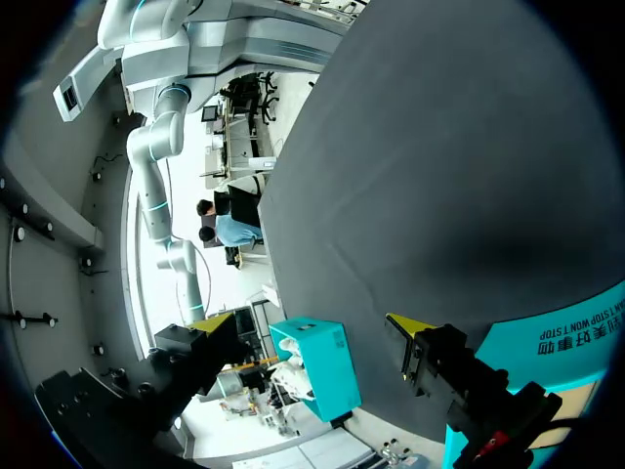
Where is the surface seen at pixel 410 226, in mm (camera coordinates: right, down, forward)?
(165, -22, 312)

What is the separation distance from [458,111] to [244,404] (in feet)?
12.900

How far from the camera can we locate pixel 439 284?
0.270 metres

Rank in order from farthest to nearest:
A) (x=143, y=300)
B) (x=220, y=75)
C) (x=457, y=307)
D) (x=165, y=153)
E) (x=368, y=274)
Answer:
(x=143, y=300) > (x=220, y=75) > (x=165, y=153) > (x=368, y=274) > (x=457, y=307)

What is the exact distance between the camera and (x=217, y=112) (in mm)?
3614

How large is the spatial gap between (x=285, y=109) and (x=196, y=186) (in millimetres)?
2030

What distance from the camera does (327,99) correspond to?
1.459ft

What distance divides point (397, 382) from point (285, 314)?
76.0 cm

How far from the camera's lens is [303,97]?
2.118 m

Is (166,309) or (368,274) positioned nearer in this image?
(368,274)

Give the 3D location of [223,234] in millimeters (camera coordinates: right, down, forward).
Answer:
(-1010, -52, 2242)

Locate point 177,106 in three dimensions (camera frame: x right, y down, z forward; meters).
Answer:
(-0.426, -0.424, 0.455)

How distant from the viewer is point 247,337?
2.558 m

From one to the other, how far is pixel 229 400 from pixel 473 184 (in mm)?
3833

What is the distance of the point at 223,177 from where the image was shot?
3.308 meters

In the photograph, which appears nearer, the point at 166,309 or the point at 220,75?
the point at 220,75

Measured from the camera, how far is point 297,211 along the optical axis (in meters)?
0.713

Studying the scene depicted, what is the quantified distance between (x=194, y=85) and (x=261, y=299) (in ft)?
10.125

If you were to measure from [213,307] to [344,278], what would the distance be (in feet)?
9.749

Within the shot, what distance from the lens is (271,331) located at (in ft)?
2.587

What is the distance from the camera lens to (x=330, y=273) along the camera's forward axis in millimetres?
565

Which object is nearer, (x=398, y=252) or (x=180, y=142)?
(x=398, y=252)

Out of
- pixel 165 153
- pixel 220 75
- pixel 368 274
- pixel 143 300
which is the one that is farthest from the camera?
pixel 143 300
